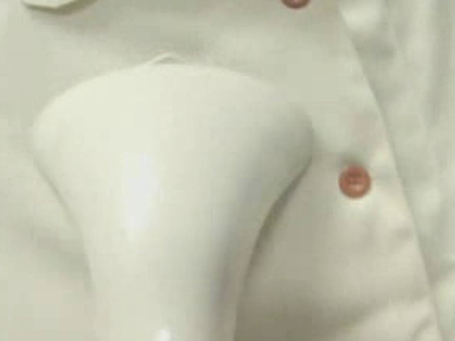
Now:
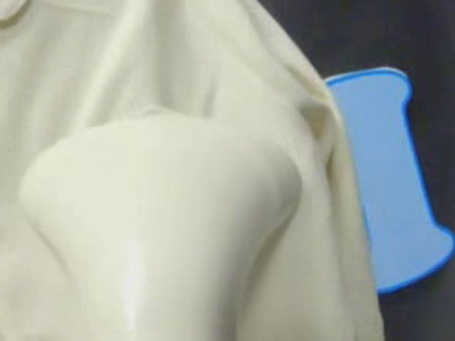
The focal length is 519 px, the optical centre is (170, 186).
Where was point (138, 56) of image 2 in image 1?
out of view
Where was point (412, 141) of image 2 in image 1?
out of view
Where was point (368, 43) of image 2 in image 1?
out of view
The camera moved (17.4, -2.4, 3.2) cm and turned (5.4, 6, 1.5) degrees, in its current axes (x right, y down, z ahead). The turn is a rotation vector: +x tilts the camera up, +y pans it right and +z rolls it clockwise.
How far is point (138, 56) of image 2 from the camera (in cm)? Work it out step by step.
In image 1: out of view, so can't triangulate
Estimated depth ≈ 22.2 cm
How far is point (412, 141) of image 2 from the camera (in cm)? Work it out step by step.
In image 1: out of view, so can't triangulate
Estimated depth ≈ 59.3 cm
